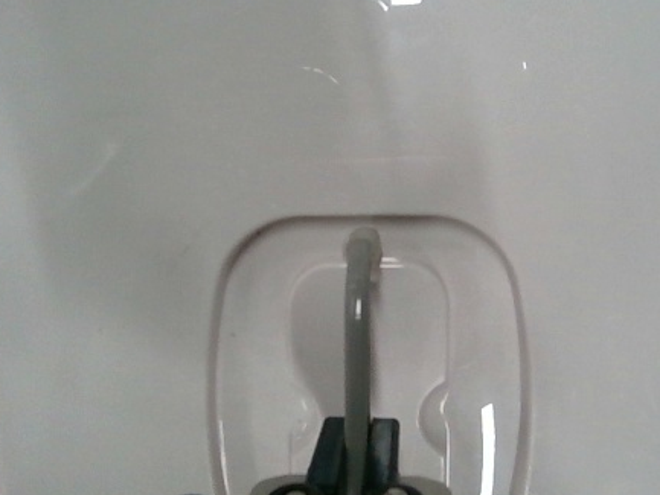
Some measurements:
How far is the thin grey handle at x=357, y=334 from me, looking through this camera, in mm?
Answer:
Maybe 163 millimetres.
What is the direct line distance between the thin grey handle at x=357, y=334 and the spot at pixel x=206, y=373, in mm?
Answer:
Somewhere around 52 millimetres.
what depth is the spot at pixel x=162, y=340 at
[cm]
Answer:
It's roughly 18.6 centimetres from the lens.
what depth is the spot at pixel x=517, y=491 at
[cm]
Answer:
That's 17.2 centimetres.
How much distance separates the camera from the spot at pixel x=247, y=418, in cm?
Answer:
Close to 18.6 centimetres.
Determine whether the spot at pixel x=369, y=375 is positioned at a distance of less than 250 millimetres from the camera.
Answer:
Yes
